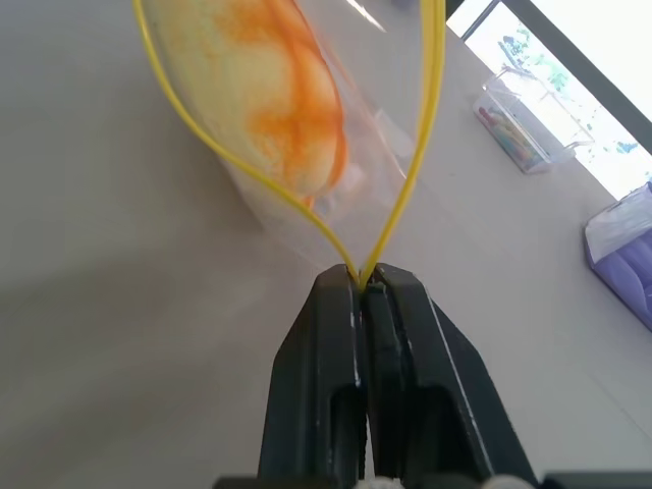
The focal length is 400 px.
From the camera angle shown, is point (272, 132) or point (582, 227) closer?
point (272, 132)

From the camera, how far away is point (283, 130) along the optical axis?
11.4 cm

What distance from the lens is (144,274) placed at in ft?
0.373

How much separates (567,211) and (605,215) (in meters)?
0.031

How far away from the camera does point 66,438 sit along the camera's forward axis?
0.085 m

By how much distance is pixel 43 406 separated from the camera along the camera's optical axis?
0.086m

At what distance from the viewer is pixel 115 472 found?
0.086 m

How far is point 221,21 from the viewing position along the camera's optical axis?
105mm

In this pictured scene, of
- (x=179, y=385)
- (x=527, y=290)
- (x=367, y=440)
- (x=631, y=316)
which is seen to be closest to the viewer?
(x=367, y=440)

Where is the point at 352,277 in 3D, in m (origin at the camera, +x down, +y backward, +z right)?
(0.007, -0.090, 0.007)

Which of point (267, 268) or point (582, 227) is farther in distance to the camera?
point (582, 227)

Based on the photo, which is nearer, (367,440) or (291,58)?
(367,440)

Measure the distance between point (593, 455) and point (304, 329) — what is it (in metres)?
0.195

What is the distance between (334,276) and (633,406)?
0.838 feet

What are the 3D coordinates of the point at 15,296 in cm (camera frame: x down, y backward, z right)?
(1.2, -9.4, -7.2)

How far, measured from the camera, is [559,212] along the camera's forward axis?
37.0 cm

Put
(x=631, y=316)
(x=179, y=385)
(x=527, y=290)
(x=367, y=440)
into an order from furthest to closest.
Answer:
1. (x=631, y=316)
2. (x=527, y=290)
3. (x=179, y=385)
4. (x=367, y=440)

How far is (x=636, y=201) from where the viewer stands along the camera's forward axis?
0.349 metres

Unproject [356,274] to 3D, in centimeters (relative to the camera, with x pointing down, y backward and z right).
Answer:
(0.7, -9.4, 0.8)

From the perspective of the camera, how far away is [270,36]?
4.19 inches

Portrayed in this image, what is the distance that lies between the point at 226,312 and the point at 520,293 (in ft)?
0.620

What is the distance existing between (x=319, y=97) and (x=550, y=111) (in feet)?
1.336
